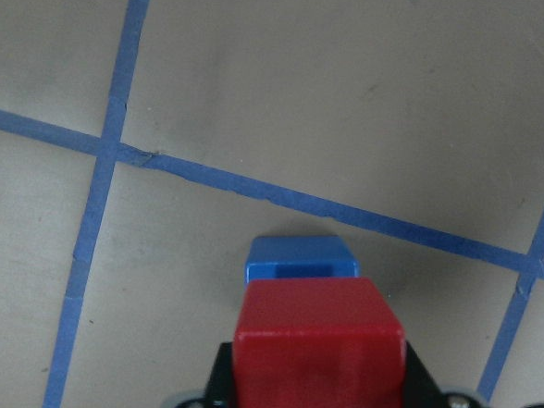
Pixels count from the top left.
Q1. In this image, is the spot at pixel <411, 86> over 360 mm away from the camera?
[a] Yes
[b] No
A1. [b] No

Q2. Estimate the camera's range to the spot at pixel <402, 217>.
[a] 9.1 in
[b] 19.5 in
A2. [a] 9.1 in

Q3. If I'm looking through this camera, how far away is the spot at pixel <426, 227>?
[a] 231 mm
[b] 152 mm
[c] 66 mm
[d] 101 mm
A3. [a] 231 mm

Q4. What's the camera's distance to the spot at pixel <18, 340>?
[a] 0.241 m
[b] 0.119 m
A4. [a] 0.241 m

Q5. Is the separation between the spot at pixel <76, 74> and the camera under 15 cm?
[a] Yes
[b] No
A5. [b] No

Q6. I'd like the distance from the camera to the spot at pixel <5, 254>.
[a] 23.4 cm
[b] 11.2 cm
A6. [a] 23.4 cm

